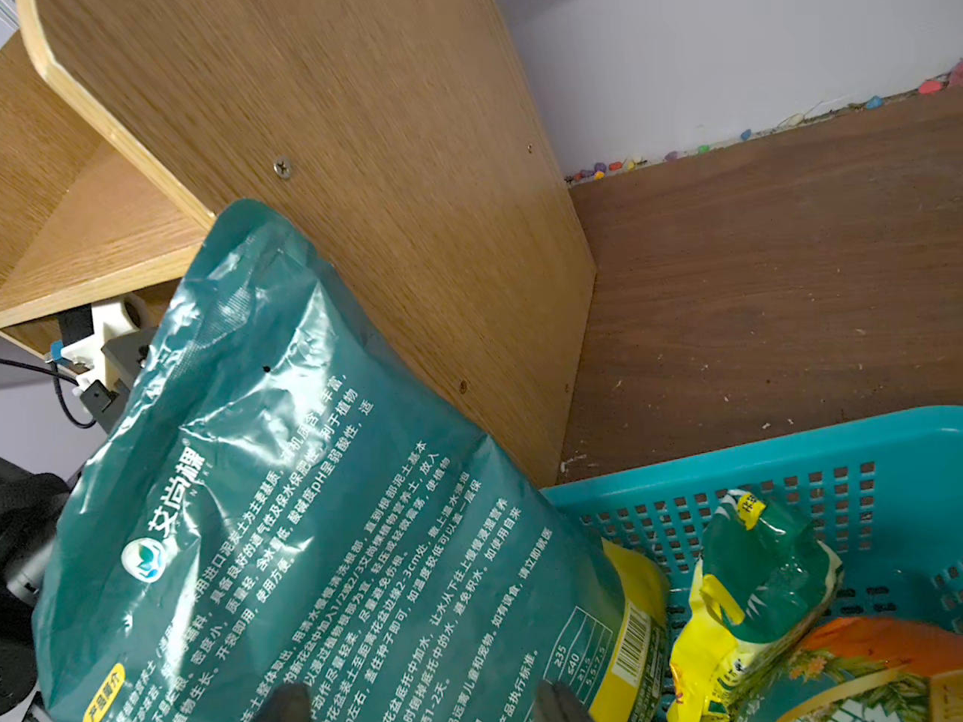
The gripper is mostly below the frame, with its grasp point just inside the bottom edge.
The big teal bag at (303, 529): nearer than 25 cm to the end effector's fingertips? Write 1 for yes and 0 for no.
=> 1
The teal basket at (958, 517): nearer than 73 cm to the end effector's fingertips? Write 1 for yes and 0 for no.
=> 1
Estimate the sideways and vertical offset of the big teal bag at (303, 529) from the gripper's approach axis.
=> left: 4.4 cm and down: 3.3 cm
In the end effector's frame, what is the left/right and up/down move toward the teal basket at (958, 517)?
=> right: 26.1 cm and down: 5.6 cm
